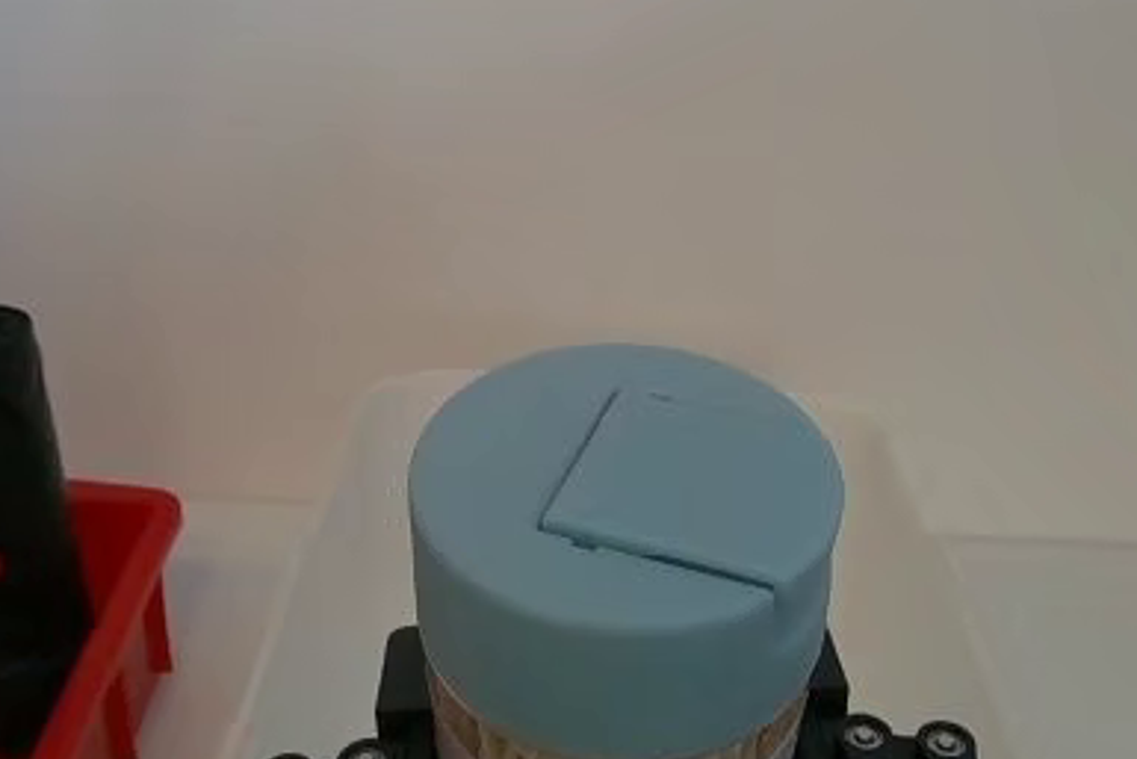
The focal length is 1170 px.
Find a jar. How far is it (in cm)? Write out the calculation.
Position in the image: (621, 506)
Edges: (422, 641), (825, 609)
Size in pixels = sqrt((825 - 422)**2 + (641 - 609)**2) = 404 px
Physical size ~ 4.1 cm
Depth = focal length * physical size / size in pixels = 1170 * 4.1 / 404 = 11.9 cm
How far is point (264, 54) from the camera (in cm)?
46.3
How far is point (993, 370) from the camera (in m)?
0.53
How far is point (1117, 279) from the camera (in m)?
0.51
